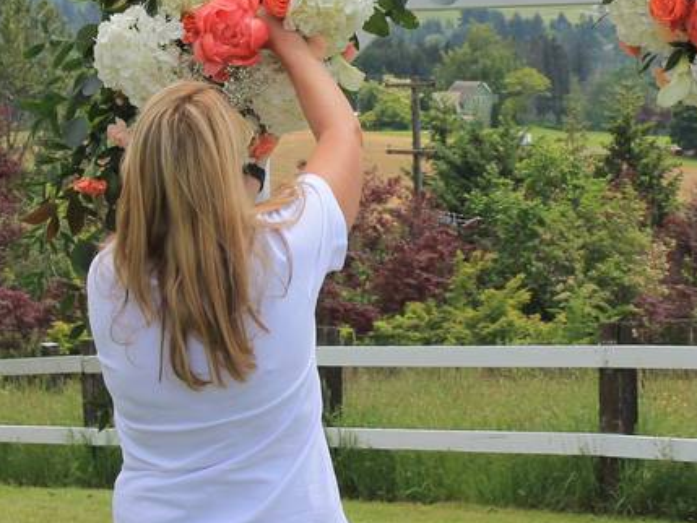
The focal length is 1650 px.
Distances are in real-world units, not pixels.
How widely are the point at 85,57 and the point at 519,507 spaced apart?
17.0 ft

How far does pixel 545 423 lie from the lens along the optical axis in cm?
941

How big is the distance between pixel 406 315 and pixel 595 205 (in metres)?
4.04

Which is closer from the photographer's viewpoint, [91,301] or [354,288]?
[91,301]

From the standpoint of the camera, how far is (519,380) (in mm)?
10549

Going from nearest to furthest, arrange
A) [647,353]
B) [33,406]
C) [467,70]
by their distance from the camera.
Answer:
[647,353]
[33,406]
[467,70]

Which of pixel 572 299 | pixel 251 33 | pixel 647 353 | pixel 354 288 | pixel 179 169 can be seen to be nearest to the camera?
pixel 179 169

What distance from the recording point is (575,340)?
14239 millimetres

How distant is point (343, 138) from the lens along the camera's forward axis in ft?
11.0

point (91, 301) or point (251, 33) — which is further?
point (251, 33)

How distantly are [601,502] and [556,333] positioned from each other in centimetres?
543

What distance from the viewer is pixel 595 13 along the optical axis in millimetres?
4391

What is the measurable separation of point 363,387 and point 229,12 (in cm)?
689

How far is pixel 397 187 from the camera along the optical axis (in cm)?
2063

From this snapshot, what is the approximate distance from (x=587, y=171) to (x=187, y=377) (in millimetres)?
18650

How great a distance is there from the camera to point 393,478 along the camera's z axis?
966cm

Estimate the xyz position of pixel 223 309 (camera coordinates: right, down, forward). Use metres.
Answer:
(-0.21, 0.08, 2.84)

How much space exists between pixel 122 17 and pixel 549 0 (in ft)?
3.83

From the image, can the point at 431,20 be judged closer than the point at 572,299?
No

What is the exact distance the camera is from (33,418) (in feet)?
39.4

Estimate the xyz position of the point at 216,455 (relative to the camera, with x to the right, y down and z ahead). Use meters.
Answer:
(-0.23, 0.34, 2.97)

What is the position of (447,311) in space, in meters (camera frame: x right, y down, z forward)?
(0.94, 0.47, 15.60)

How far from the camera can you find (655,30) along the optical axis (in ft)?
13.1
